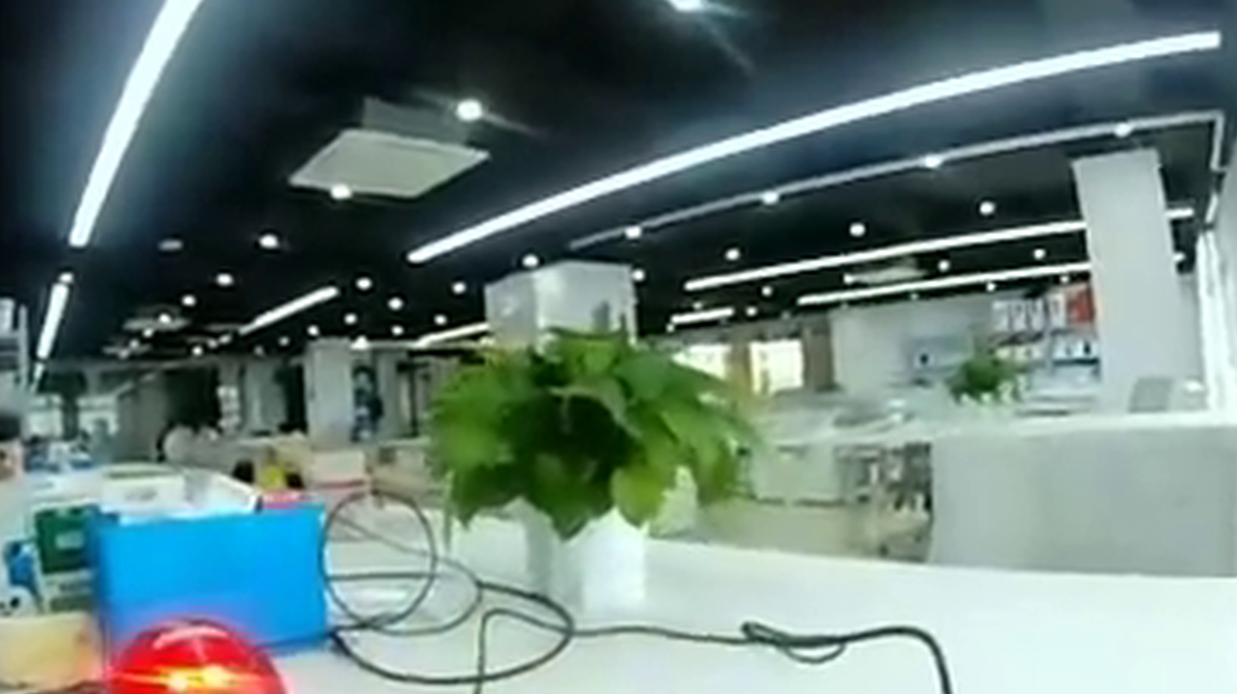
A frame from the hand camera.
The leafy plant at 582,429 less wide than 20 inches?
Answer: Yes
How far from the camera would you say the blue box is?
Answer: About 24.7 inches
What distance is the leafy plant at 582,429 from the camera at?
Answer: About 28.3 inches
